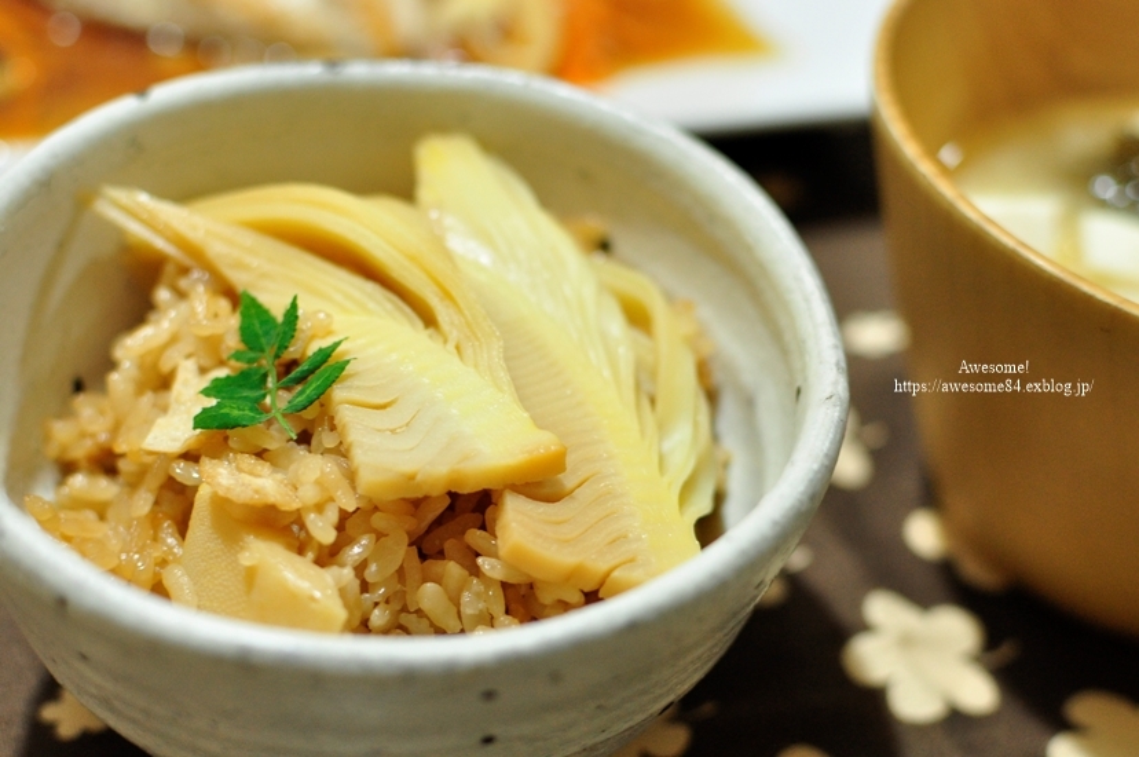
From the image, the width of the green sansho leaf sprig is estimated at 19 millimeters.
